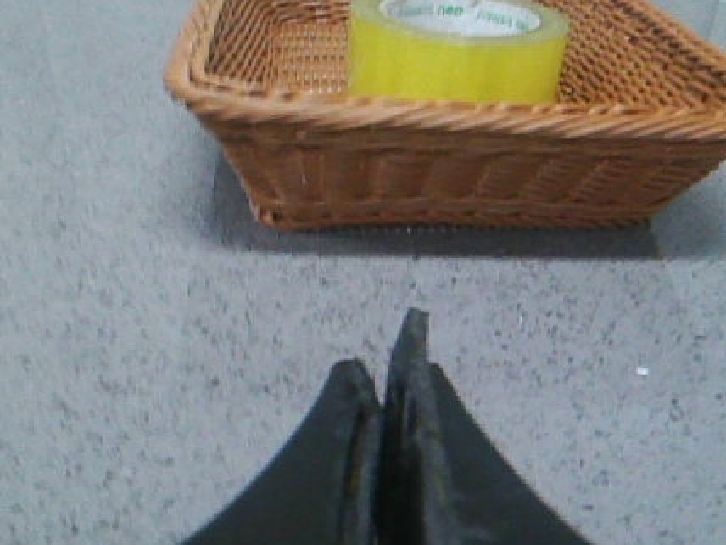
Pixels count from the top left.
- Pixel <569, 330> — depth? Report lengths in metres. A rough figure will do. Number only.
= 0.29
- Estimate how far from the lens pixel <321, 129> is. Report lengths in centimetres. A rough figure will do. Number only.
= 29
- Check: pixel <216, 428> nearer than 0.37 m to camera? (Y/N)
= Y
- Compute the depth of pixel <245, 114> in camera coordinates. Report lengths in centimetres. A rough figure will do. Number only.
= 28
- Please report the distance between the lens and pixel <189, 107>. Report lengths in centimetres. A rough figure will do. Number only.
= 29
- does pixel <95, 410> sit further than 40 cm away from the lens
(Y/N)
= N
